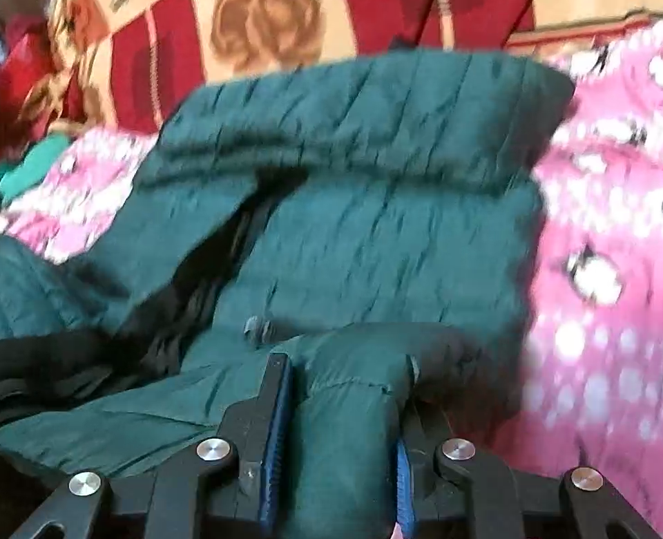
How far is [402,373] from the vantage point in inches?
3.92

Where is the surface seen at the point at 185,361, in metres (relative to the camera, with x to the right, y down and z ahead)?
(-0.095, 0.060, 0.263)

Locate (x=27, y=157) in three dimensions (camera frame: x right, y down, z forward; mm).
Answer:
(-609, -220, 674)

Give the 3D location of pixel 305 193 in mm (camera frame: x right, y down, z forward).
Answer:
(-21, -61, 337)

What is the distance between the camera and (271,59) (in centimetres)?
55.3

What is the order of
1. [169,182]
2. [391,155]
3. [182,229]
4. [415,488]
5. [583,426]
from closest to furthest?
[415,488] → [583,426] → [391,155] → [182,229] → [169,182]

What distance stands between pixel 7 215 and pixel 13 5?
100.9cm

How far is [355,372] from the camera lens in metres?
0.102

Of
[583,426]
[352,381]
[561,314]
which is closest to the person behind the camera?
[352,381]

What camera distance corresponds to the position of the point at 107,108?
2.433ft

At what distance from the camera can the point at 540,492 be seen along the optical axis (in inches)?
2.67

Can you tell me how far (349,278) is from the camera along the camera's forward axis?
0.259 meters

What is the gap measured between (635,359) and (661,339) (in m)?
0.024

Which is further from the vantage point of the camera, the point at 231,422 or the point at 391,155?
the point at 391,155

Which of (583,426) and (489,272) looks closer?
(583,426)

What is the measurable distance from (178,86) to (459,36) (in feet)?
1.536

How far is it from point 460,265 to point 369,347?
0.454 ft

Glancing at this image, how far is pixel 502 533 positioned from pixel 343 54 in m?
0.555

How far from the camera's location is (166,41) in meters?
0.637

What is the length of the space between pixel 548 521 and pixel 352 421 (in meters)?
0.048

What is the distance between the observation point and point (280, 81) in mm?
439

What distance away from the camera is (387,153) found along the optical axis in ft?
1.080

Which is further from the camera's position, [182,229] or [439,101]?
[182,229]
